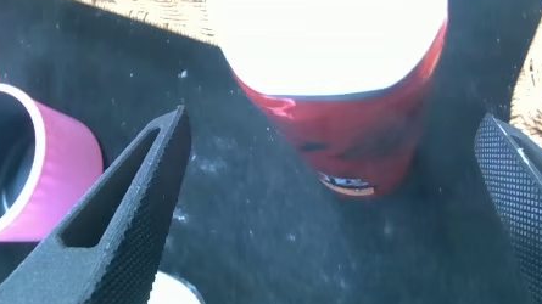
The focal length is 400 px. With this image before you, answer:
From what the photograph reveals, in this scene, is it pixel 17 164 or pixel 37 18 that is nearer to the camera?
pixel 17 164

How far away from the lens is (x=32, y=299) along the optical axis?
7.3 centimetres

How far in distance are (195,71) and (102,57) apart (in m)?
0.071

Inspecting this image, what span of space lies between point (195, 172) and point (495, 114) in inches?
6.71

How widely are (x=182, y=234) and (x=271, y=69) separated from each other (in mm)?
173

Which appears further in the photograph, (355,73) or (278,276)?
(278,276)

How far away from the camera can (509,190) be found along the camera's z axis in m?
0.105

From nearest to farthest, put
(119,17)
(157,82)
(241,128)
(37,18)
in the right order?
(241,128), (157,82), (119,17), (37,18)

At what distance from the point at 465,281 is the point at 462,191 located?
1.74 inches

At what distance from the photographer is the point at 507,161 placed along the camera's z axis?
10.6 centimetres

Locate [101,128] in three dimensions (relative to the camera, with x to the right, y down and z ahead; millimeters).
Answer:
(-109, -16, 265)

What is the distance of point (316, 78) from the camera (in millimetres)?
79

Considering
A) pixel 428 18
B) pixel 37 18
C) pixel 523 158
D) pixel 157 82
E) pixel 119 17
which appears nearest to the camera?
pixel 428 18

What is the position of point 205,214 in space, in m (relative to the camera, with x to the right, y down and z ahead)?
(-0.037, 0.036, 0.233)

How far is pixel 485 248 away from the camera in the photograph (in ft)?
0.615

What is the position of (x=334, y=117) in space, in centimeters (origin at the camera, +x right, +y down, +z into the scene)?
(1.4, -0.8, 8.8)

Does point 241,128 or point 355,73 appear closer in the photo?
point 355,73

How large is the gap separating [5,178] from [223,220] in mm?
158

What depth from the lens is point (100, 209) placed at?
3.72 inches

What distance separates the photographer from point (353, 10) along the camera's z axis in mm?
79

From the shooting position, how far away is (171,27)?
26.1 centimetres

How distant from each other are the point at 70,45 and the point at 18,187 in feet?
0.336

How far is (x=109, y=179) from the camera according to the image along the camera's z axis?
0.099 meters
